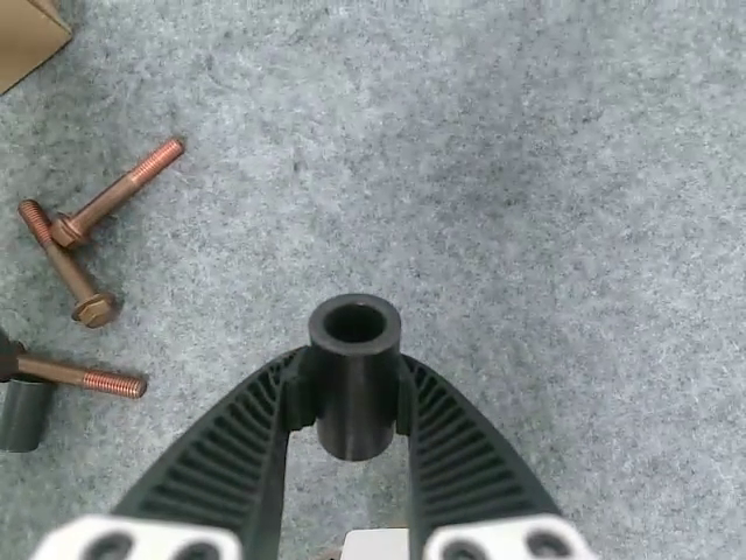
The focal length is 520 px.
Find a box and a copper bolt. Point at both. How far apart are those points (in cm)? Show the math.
Box: pixel (35, 32), depth ≈ 25.5 cm
Copper bolt: pixel (71, 230), depth ≈ 25.6 cm
Difference in the image plane ≈ 9.9 cm
Depth difference = 25.6 − 25.5 = 0.1 cm
Distance = √(difference in the image plane² + depth difference²) = √(9.9² + 0.1²) = 9.9 cm
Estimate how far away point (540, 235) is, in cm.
26.0
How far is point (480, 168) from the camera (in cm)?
26.3
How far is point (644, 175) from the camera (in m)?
0.26
